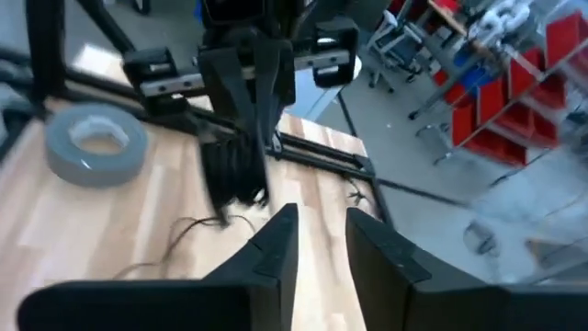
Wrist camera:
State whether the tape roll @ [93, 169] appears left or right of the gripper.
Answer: Left.
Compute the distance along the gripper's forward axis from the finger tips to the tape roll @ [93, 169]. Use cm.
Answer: It's 29.4 cm.
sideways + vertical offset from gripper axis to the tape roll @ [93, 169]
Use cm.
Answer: Move 29.9 cm left and 9.5 cm down.
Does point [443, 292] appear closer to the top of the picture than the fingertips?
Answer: No.
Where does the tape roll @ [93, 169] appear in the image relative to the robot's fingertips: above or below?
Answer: In the image, the tape roll @ [93, 169] is above the robot's fingertips.
